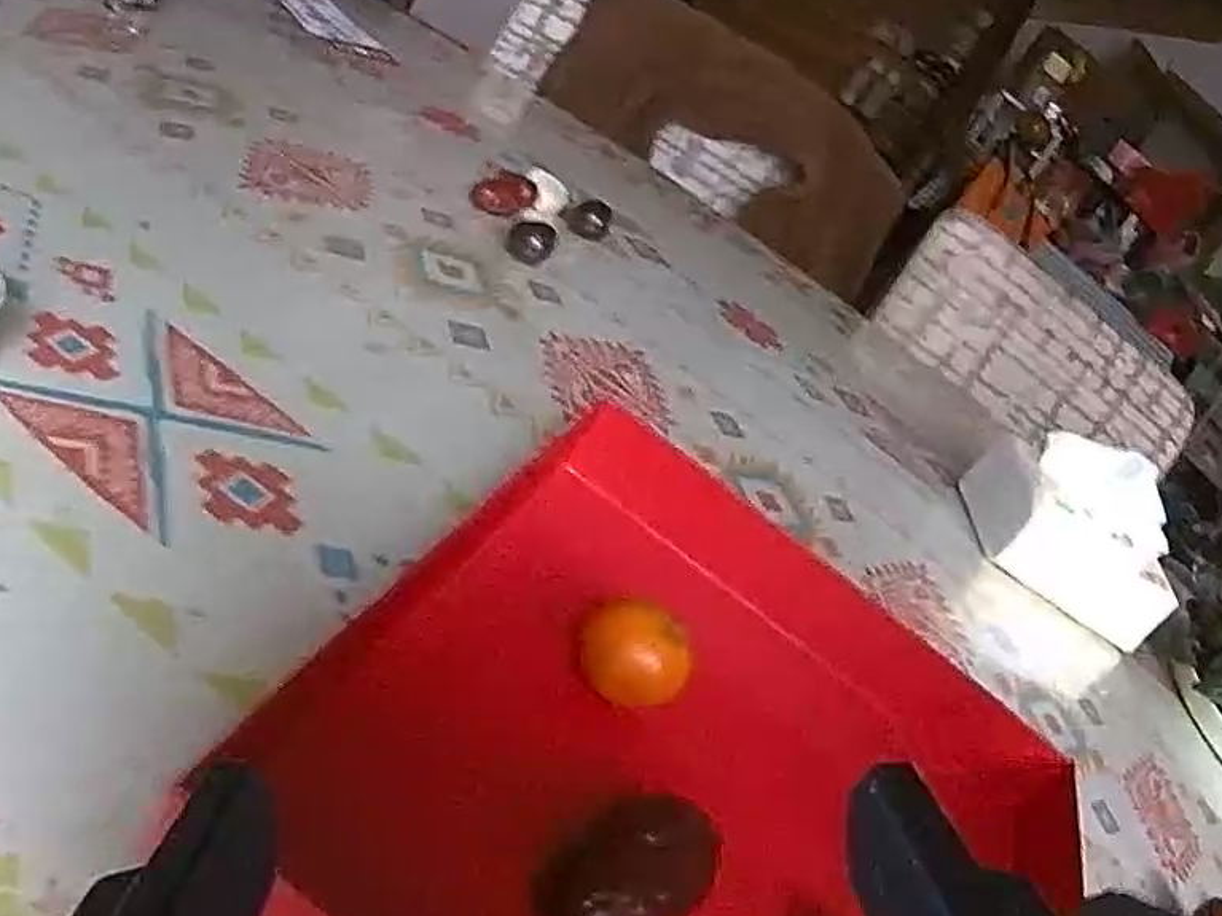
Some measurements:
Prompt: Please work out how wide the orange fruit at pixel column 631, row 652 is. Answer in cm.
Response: 3.2 cm

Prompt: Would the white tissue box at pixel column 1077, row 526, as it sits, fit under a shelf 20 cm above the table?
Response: yes

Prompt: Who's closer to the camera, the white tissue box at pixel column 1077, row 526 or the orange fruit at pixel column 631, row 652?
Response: the orange fruit

